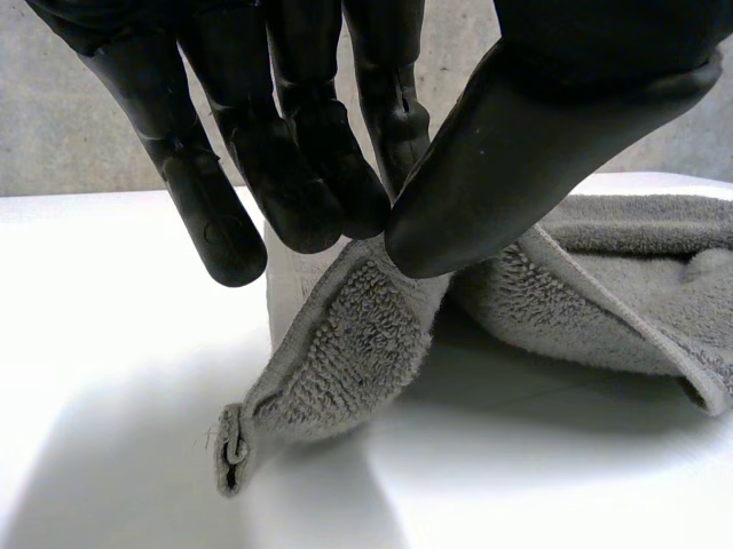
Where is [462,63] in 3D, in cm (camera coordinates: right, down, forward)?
(14.6, -33.2, 69.0)

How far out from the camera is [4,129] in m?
0.530

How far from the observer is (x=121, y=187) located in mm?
592

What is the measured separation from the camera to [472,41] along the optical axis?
68.2cm

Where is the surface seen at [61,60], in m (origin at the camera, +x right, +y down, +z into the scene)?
(-0.361, -0.258, 0.525)

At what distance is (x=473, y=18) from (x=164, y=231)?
1.784 feet

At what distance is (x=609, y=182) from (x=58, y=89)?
852 millimetres

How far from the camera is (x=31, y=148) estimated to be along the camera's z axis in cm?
54.6

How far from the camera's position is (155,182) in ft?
1.976

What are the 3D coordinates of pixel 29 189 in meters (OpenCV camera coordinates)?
(-0.425, -0.112, 0.559)

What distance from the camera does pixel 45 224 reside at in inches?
18.58

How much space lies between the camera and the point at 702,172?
3.144ft

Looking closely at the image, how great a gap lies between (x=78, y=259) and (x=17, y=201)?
0.756 ft

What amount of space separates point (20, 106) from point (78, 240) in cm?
23.1

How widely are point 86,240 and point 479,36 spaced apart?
1.999 feet

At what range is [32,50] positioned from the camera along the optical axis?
0.513 m

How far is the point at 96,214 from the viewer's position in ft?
1.657
